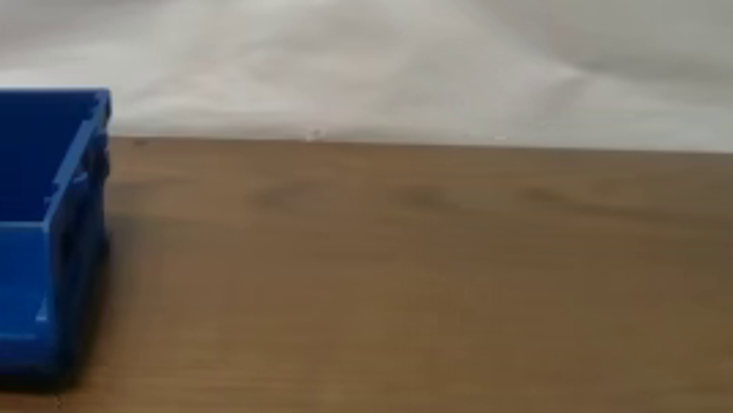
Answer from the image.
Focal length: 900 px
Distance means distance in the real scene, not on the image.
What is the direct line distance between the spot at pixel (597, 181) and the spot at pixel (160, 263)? About 29.2 cm apart.
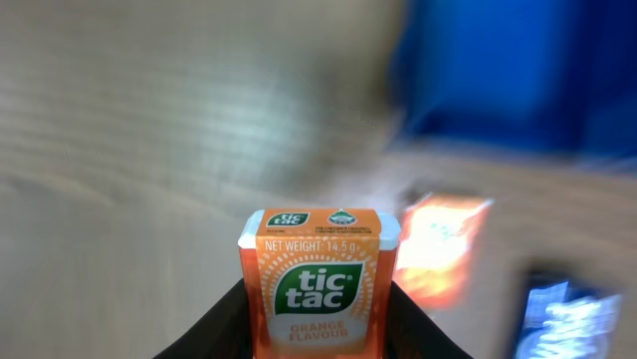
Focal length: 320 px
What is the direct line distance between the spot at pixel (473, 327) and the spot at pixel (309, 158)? About 14.6 cm apart.
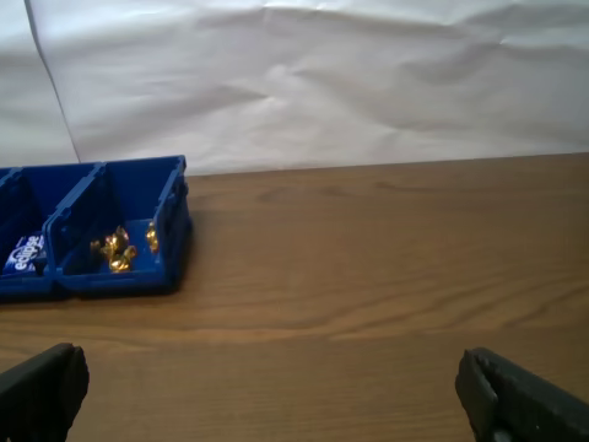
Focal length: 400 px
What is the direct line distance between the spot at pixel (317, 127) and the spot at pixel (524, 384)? About 54.5 cm apart.
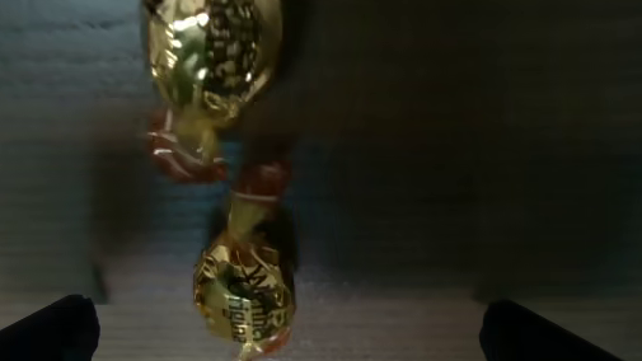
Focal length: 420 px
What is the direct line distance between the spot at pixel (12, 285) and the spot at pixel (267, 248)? About 6.6 cm apart.
